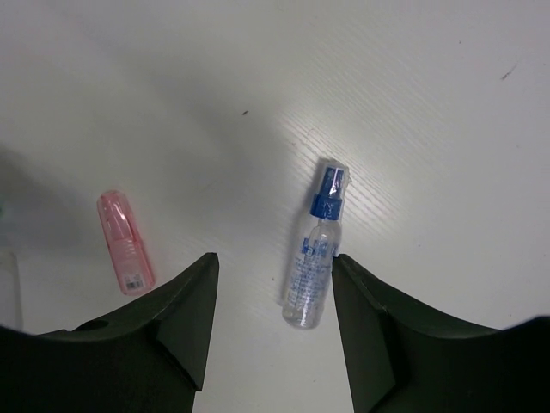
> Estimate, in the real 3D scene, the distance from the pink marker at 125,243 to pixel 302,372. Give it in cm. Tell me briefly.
Around 19.3 cm.
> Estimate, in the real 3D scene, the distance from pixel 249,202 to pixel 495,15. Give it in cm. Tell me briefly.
Around 22.9 cm.
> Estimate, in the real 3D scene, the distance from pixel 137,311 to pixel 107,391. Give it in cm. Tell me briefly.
Around 2.8 cm.
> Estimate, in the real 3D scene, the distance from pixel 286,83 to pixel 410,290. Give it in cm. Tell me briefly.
Around 20.2 cm.
